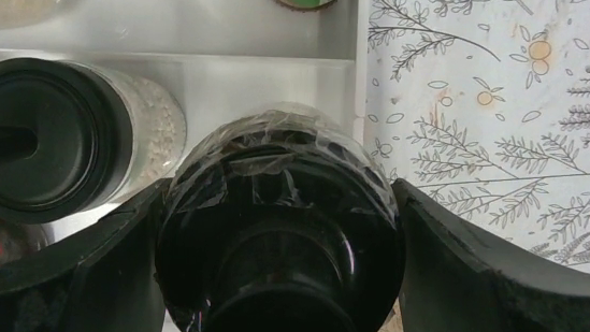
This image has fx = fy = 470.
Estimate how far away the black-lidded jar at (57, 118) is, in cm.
17.5
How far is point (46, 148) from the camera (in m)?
0.165
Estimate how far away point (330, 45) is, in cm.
27.3
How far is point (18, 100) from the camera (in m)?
0.165
